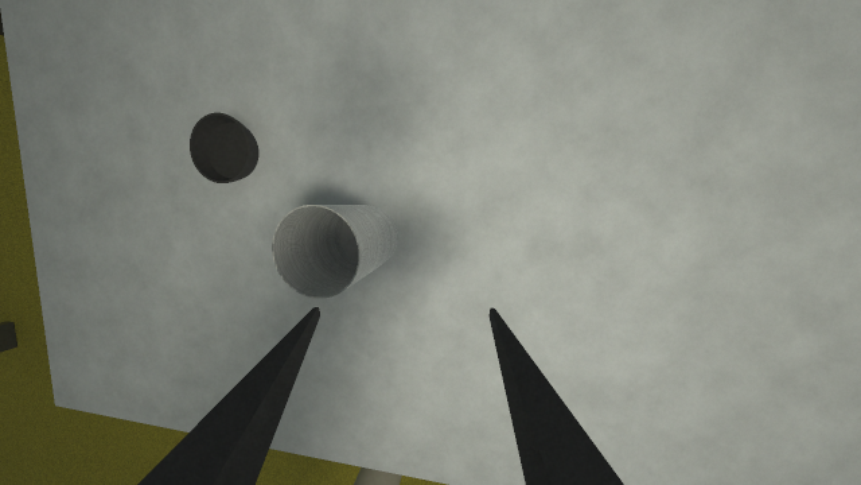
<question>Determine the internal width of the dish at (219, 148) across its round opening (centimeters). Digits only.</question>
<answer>9</answer>
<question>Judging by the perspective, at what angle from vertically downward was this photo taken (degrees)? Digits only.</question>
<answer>12</answer>
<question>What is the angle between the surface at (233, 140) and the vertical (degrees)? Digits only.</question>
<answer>90</answer>
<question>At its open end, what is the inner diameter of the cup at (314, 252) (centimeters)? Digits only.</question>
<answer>9</answer>
